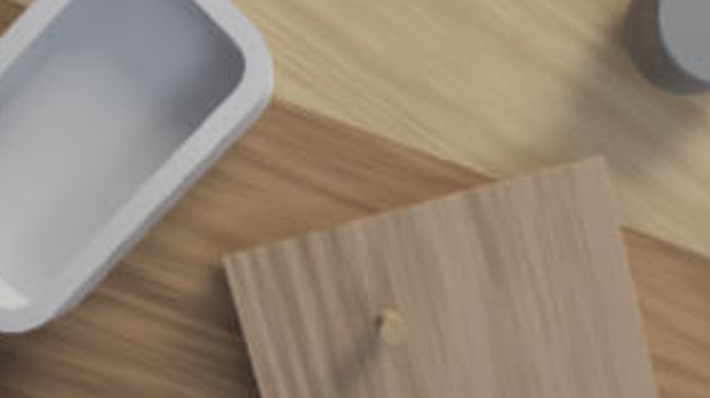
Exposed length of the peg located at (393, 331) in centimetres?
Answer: 1.5cm.
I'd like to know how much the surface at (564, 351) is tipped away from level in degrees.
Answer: 0°.
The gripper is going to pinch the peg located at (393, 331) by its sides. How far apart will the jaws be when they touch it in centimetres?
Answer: 0.8cm.
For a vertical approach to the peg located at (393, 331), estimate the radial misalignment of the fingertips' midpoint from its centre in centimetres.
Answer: 1.5cm.
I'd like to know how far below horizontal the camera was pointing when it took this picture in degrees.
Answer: 85°.
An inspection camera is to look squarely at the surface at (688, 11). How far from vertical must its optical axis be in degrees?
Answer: 0°.
